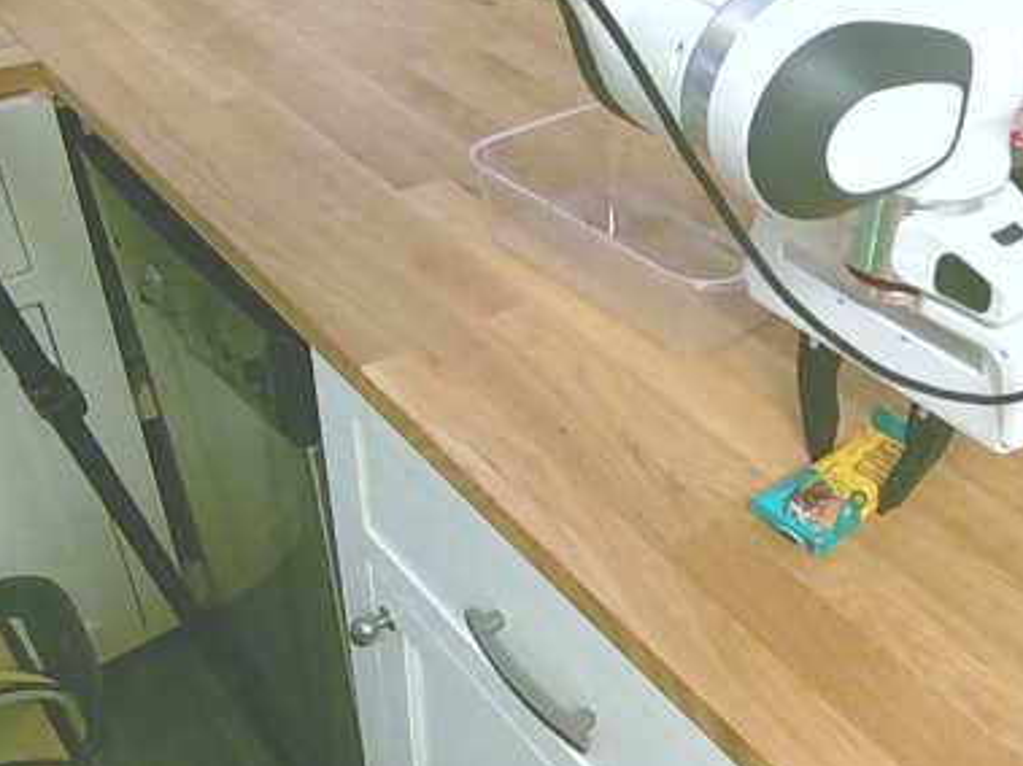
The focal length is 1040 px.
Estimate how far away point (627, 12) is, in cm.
46.2
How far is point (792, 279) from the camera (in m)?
0.603
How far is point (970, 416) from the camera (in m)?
0.536
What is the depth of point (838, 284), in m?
0.579
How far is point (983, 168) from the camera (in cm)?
48.5
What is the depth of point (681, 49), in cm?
43.6
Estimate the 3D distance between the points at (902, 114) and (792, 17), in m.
0.058
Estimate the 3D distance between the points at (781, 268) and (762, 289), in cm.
2.5
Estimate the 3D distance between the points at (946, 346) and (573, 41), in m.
0.239
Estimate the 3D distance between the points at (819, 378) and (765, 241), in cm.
9.0
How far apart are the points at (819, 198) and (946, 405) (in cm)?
17.4
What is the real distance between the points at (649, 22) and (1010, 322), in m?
0.212
